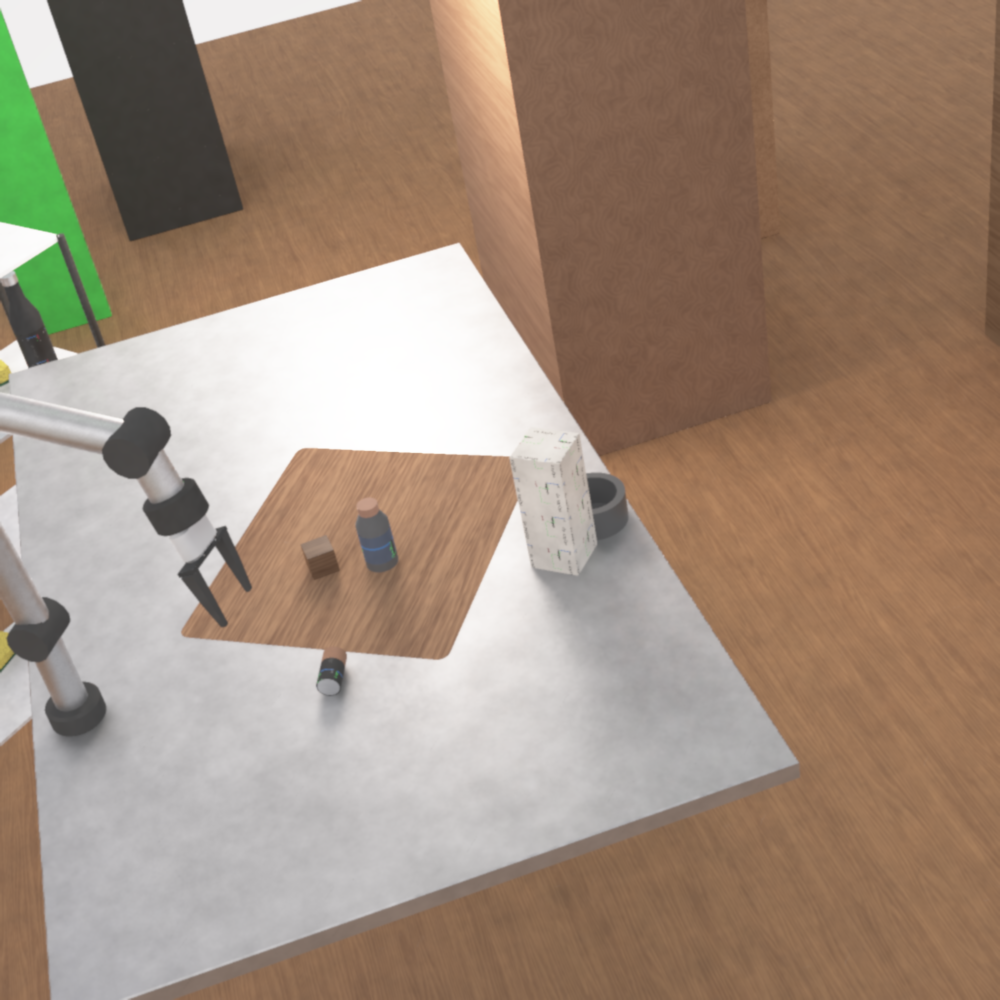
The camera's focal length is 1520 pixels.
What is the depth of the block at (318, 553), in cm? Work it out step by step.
True size ≈ 5.5 cm
Opposite edges: (313, 539), (326, 575)
Size in pixels = sqrt((326 - 313)^2 + (575 - 539)^2) = 38 px
Distance = focal length * true size / size in pixels = 1520 * 5.5 / 38 = 220.0 cm
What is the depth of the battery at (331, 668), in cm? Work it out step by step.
True size ≈ 6.6 cm
Opposite edges: (327, 694), (336, 647)
Size in pixels = sqrt((336 - 327)^2 + (694 - 647)^2) = 48 px
Distance = focal length * true size / size in pixels = 1520 * 6.6 / 48 = 209.0 cm
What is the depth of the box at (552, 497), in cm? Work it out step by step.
True size ≈ 21.0 cm
Opposite edges: (541, 428), (565, 572)
Size in pixels = sqrt((565 - 541)^2 + (572 - 428)^2) = 146 px
Distance = focal length * true size / size in pixels = 1520 * 21.0 / 146 = 218.6 cm
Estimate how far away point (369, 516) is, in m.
2.15
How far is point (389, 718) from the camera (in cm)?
196.1
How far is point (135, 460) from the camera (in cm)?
172.4
